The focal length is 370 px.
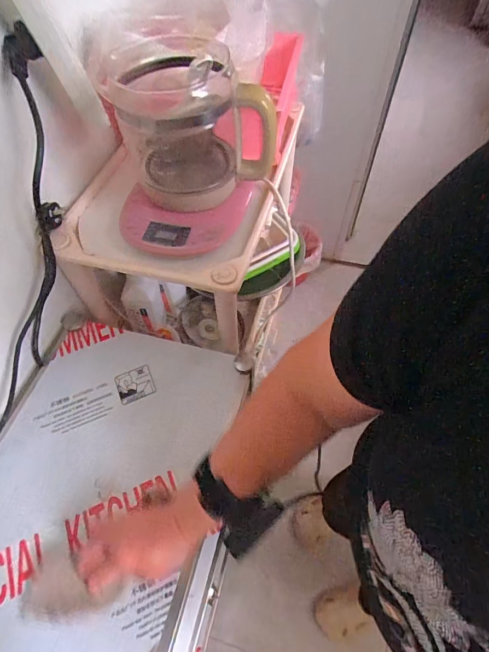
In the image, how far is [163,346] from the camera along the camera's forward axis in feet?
1.931

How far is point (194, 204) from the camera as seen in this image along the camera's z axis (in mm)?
525

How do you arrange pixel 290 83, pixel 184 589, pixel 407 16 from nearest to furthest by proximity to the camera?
pixel 184 589 → pixel 290 83 → pixel 407 16

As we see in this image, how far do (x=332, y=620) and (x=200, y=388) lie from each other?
860 mm

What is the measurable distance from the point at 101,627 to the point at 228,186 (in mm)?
556

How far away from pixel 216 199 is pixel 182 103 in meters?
0.134

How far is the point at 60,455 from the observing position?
0.500 meters

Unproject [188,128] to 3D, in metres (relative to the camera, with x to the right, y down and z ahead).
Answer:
(-0.065, -0.231, 0.429)

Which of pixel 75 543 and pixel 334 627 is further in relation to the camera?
pixel 334 627

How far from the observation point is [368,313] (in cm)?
29.0

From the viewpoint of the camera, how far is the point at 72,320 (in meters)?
0.649

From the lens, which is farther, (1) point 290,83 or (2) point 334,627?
(2) point 334,627

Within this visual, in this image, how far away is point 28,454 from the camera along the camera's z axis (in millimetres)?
501

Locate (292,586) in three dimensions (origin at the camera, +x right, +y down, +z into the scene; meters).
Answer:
(0.138, 0.754, 1.063)

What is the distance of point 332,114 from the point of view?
43.49 inches

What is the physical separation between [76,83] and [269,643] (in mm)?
1314

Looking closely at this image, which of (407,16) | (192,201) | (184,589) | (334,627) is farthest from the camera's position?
(407,16)

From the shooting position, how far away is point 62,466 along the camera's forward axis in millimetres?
493

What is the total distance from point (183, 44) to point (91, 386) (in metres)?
0.493

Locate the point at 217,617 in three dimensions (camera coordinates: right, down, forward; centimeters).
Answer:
(-7.3, 80.4, 101.4)

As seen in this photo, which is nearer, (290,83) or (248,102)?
(248,102)

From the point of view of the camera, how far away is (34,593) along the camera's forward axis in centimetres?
41.6

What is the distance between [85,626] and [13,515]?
0.158 m
